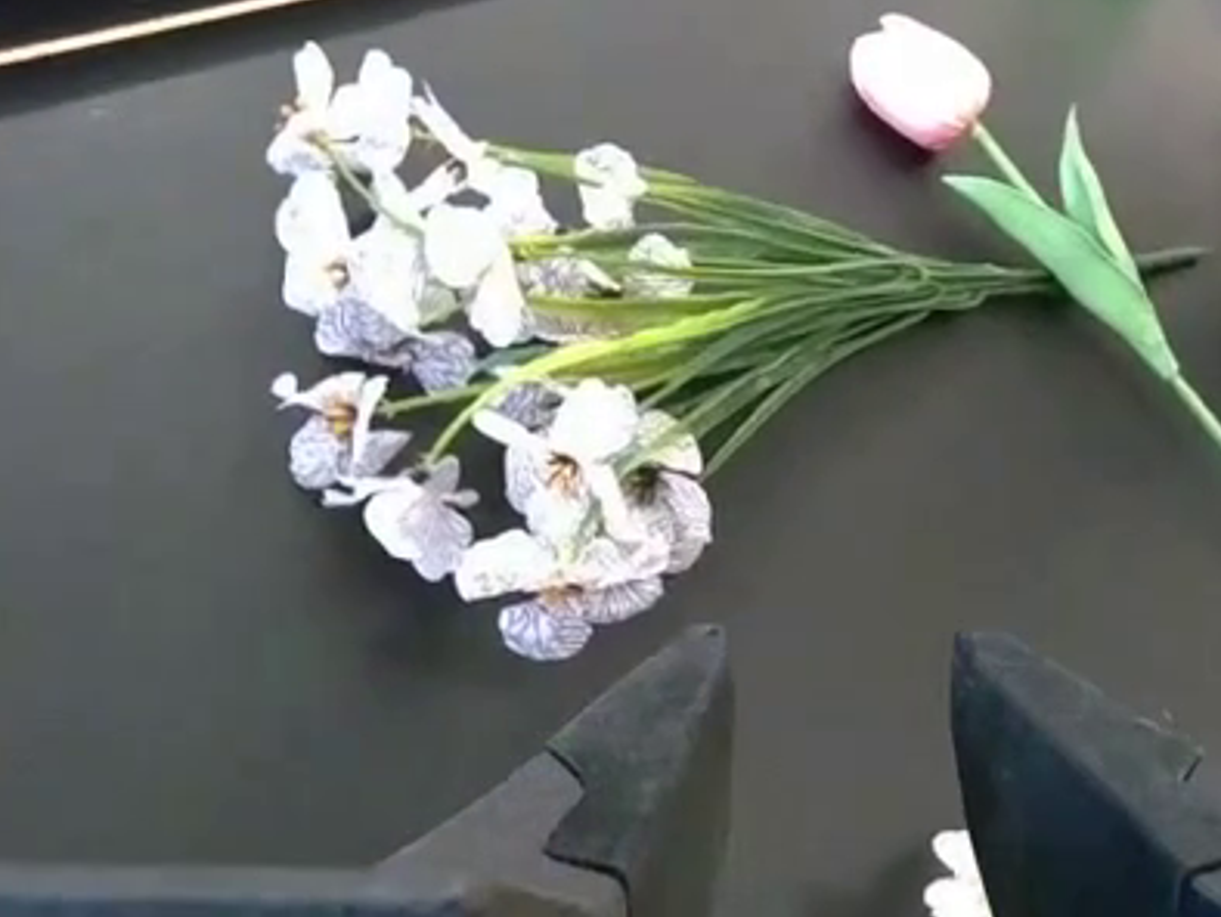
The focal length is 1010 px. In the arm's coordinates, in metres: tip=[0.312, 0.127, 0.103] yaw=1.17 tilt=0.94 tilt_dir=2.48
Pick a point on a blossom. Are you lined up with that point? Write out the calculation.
Blossom: at (587, 583)
Where the gripper would land if lowered vertically: (626, 880)
Error right in the image ≈ -0.018 m
Error up in the image ≈ 0.050 m
Image right, in the arm's axes = (cos(yaw), sin(yaw)) = (cos(1.17), sin(1.17)) = (0.390, 0.921)
Image up, in the arm's axes = (-sin(yaw), cos(yaw)) = (-0.921, 0.390)
Move = error right × image right + error up × image up = -0.018 × (0.390, 0.921) + 0.050 × (-0.921, 0.390) = (-0.053, 0.003) m
Goal = tip + move = (0.312, 0.127) + (-0.053, 0.003) = (0.259, 0.130) m
Length of the move = √((-0.053)² + 0.003²) = 0.053 m
Lined up (within 0.02 m)? 0.053 ≥ 0.02, so no
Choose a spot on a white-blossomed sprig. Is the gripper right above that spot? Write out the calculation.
White-blossomed sprig: at (608, 342)
Where the gripper would land if lowered vertically: (626, 880)
Error right in the image ≈ -0.021 m
Error up in the image ≈ 0.100 m
Image right, in the arm's axes = (cos(yaw), sin(yaw)) = (cos(1.17), sin(1.17)) = (0.390, 0.921)
Image up, in the arm's axes = (-sin(yaw), cos(yaw)) = (-0.921, 0.390)
Move = error right × image right + error up × image up = -0.021 × (0.390, 0.921) + 0.100 × (-0.921, 0.390) = (-0.100, 0.020) m
Goal = tip + move = (0.312, 0.127) + (-0.100, 0.020) = (0.212, 0.147) m
Length of the move = √((-0.100)² + 0.020²) = 0.102 m
Lined up (within 0.02 m)? 0.102 ≥ 0.02, so no
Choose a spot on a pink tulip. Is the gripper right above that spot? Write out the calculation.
Pink tulip: at (918, 72)
Where the gripper would land if lowered vertically: (626, 880)
Error right in the image ≈ 0.071 m
Error up in the image ≈ 0.246 m
Image right, in the arm's axes = (cos(yaw), sin(yaw)) = (cos(1.17), sin(1.17)) = (0.390, 0.921)
Image up, in the arm's axes = (-sin(yaw), cos(yaw)) = (-0.921, 0.390)
Move = error right × image right + error up × image up = 0.071 × (0.390, 0.921) + 0.246 × (-0.921, 0.390) = (-0.199, 0.161) m
Goal = tip + move = (0.312, 0.127) + (-0.199, 0.161) = (0.113, 0.288) m
Length of the move = √((-0.199)² + 0.161²) = 0.256 m
Lined up (within 0.02 m)? 0.256 ≥ 0.02, so no
